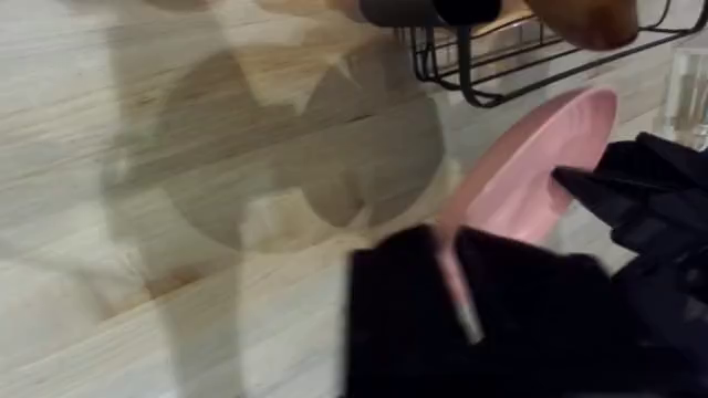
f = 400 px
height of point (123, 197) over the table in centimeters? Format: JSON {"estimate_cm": 0}
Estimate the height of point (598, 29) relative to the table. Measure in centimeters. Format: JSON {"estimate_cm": 23}
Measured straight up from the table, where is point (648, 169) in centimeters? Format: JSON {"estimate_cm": 17}
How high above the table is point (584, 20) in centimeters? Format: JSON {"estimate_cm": 22}
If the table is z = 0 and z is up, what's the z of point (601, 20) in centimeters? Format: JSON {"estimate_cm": 23}
